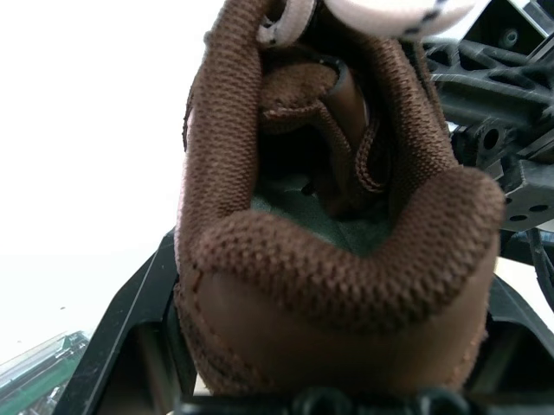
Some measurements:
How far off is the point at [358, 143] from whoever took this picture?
68 mm

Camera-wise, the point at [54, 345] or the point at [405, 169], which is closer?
The point at [405, 169]

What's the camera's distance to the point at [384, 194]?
73 mm

